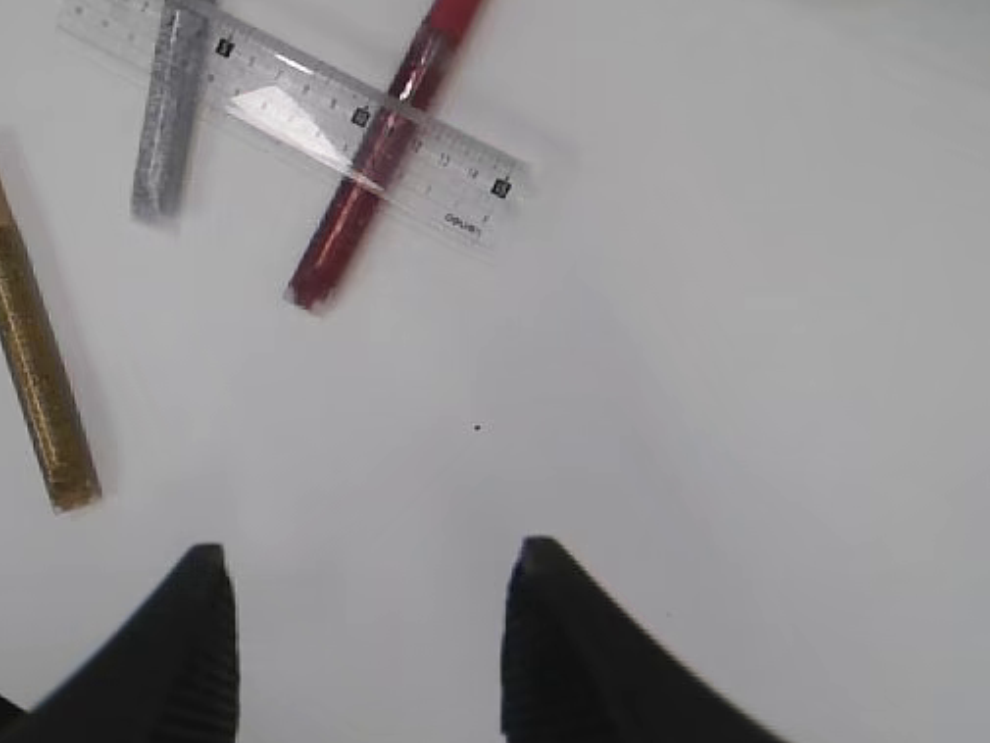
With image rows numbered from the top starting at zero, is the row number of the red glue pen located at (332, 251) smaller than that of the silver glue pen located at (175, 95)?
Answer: No.
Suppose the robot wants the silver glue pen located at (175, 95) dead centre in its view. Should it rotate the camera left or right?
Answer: Left.
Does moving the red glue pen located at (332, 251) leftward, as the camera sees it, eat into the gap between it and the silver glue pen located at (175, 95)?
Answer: Yes.
